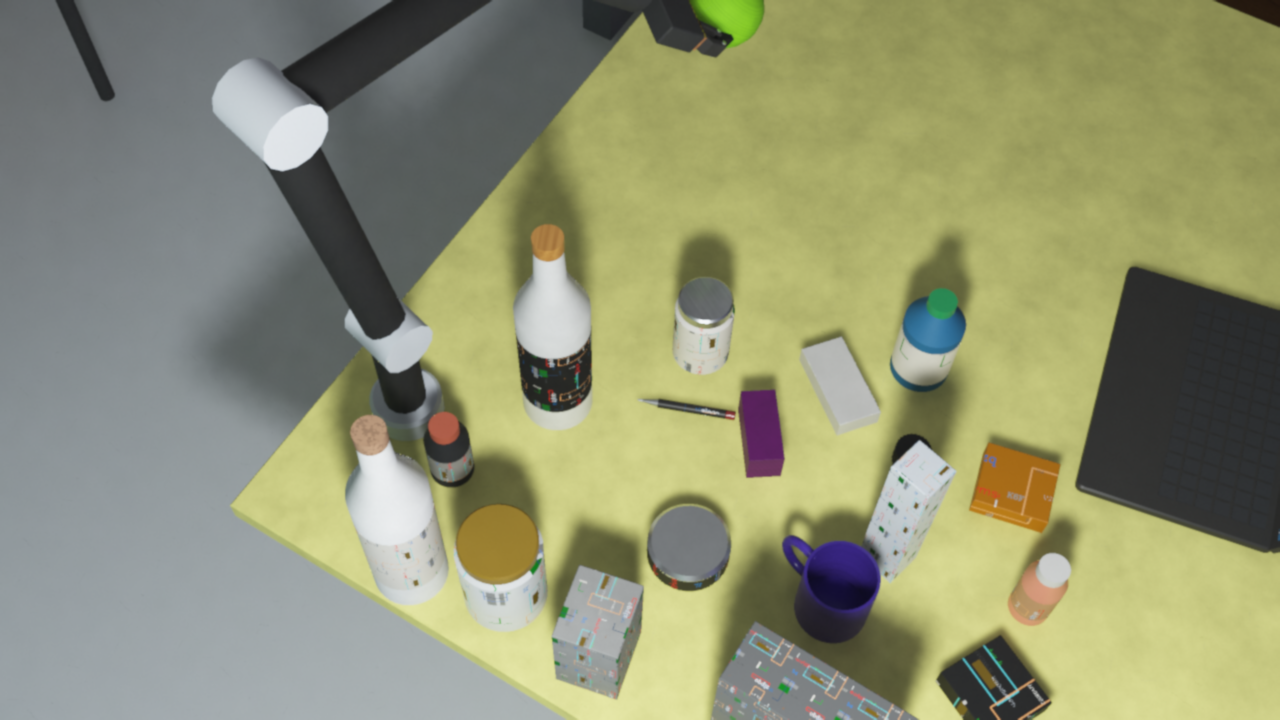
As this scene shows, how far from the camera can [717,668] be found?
4.603 feet

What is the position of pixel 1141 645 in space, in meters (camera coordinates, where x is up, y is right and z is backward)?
(-0.285, 0.501, -1.423)

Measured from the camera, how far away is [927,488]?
1282mm

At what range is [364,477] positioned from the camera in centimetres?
124.2

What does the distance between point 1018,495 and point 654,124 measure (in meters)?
0.635

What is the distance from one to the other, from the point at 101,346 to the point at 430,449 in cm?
115.6

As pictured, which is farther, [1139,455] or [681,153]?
[681,153]

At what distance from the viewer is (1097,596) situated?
1449mm

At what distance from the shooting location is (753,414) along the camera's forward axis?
150.3cm

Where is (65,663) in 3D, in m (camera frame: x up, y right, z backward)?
(-0.445, -0.842, -2.090)

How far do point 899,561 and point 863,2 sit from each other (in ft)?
2.671

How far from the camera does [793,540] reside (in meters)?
1.398

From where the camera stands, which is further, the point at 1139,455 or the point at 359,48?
the point at 1139,455

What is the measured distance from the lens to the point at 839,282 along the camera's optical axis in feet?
5.384

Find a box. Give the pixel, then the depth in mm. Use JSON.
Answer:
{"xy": [1015, 487], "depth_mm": 1481}

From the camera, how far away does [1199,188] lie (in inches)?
67.76

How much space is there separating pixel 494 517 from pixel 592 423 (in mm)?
235

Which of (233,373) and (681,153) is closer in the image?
(681,153)
